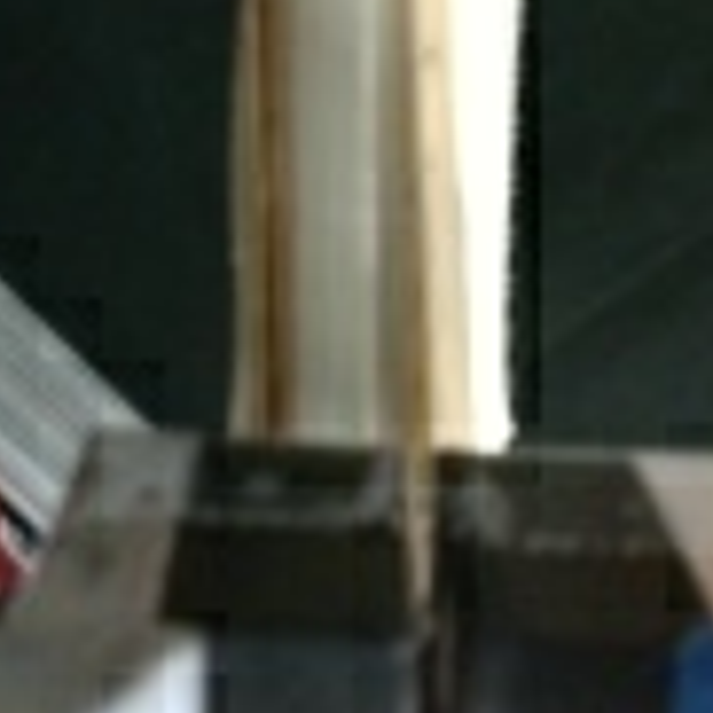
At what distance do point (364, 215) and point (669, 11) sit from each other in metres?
0.43

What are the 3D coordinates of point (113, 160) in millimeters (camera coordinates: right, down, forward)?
(-123, -99, 604)

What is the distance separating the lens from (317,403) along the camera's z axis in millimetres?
68

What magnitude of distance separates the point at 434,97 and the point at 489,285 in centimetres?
12.5

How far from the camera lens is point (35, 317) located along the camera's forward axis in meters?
0.44

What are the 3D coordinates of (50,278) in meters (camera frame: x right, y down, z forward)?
(-0.170, -0.044, 0.662)

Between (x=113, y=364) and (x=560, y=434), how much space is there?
0.26m

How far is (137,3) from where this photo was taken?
55.3 cm

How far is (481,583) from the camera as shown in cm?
5.6

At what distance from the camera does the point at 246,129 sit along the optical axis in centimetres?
6.6

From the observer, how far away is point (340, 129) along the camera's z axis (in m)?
0.06

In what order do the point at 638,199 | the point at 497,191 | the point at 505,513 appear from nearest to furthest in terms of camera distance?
1. the point at 505,513
2. the point at 497,191
3. the point at 638,199

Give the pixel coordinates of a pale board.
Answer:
(380, 152)

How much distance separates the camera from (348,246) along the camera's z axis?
65 millimetres

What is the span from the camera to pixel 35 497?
1.400ft

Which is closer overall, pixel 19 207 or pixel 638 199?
pixel 638 199

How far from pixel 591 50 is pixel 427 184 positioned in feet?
1.43

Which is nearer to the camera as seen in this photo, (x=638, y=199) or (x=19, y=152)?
(x=638, y=199)
